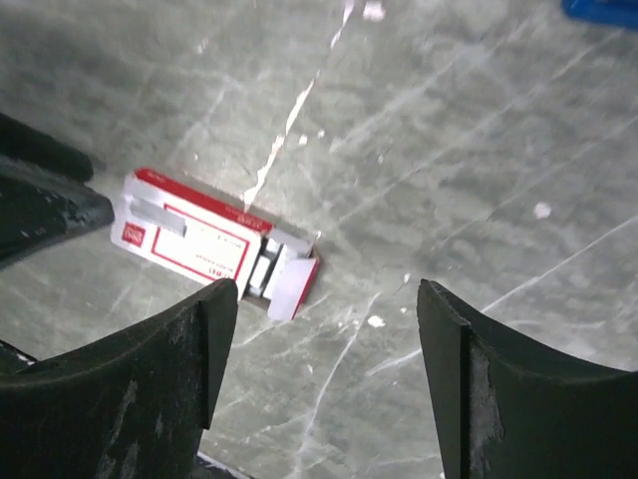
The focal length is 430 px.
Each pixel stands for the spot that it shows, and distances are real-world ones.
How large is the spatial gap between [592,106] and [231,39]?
0.509ft

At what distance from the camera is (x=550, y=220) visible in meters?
0.190

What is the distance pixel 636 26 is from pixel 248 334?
22.1 cm

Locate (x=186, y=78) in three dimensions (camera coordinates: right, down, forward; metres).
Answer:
(-0.059, -0.072, 0.197)

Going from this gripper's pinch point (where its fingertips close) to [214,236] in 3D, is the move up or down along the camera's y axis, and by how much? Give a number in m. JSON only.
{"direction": "up", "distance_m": 0.020}

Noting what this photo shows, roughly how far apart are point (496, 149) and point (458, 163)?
0.017 m

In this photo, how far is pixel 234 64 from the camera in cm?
19.1

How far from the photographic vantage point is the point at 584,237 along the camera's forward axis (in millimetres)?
189

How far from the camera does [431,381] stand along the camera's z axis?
0.124m

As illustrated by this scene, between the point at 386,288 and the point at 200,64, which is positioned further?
the point at 386,288

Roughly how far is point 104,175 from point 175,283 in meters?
0.065

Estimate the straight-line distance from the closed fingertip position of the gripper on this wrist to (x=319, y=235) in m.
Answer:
0.064

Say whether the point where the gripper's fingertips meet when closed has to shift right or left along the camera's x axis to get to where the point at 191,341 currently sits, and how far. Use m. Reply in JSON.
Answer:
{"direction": "left", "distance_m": 0.034}

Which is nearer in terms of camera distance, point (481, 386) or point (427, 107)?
point (481, 386)

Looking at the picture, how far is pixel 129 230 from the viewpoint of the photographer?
208 mm

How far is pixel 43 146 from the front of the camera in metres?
0.188

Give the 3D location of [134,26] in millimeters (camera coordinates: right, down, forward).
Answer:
(-81, -94, 193)

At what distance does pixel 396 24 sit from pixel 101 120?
0.469ft

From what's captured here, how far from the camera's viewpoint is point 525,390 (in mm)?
61

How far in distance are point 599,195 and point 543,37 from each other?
0.072 meters

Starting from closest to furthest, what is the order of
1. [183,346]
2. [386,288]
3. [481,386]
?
[481,386], [183,346], [386,288]

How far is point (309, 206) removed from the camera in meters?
0.206

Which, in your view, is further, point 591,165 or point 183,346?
point 591,165

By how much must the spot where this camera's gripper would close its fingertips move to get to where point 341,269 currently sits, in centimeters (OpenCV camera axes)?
(0.9, -0.3, 6.5)

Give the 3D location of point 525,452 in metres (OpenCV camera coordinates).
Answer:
(0.031, 0.032, 0.063)

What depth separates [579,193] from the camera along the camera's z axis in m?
0.184

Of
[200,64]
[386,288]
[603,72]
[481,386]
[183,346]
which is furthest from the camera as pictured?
[386,288]
